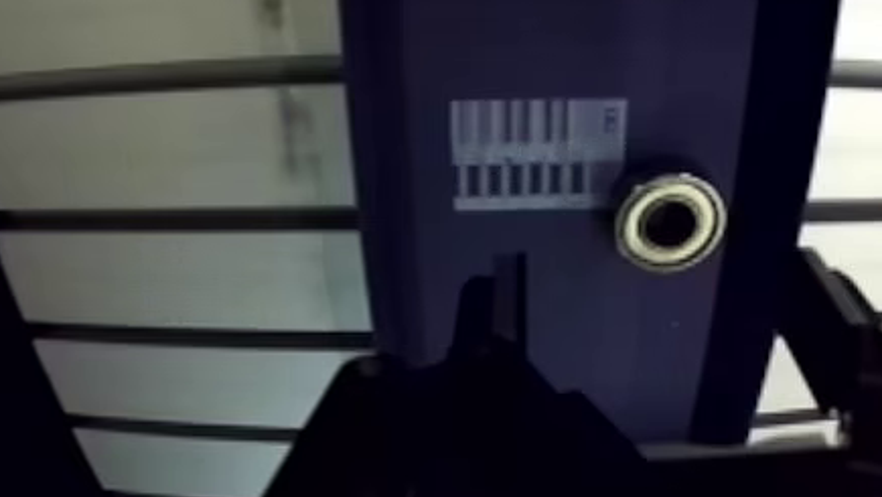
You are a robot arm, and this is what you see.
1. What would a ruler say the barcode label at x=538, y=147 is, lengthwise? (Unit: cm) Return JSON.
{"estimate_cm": 5.0}
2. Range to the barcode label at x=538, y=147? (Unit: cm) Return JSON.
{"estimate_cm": 22.6}
